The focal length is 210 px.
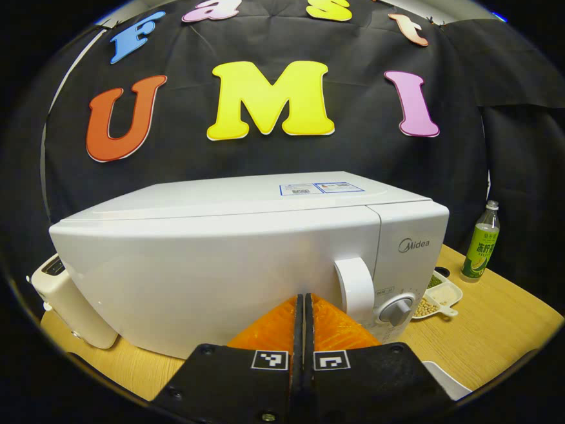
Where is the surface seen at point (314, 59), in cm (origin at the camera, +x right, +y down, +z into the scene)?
(7.9, -53.2, 46.6)

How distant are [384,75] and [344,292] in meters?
0.727

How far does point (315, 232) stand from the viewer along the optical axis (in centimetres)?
12.0

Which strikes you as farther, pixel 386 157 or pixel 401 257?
pixel 386 157

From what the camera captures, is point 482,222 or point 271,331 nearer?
point 271,331

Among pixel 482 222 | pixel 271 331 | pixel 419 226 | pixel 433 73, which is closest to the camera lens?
pixel 271 331

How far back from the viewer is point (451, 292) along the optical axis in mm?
266

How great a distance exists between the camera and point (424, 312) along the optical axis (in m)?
0.246

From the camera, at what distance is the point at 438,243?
0.435 feet

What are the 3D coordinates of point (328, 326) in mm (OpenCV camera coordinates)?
(23, 71, 95)

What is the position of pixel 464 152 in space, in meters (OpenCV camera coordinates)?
(0.634, -0.241, 0.490)

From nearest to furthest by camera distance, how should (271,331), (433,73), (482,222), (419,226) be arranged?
(271,331) → (419,226) → (482,222) → (433,73)

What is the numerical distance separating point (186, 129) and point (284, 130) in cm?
26.8

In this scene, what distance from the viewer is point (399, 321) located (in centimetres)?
14.0

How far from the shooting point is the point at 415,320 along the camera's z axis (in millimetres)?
247

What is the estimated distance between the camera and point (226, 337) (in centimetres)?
14.8

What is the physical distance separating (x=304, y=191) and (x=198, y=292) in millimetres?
135

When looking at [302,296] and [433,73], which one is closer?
[302,296]

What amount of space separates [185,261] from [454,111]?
34.17 inches

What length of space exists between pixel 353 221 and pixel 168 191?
238mm

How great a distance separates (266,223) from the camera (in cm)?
12.3

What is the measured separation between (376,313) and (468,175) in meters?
0.726

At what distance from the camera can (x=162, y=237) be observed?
11.6 centimetres
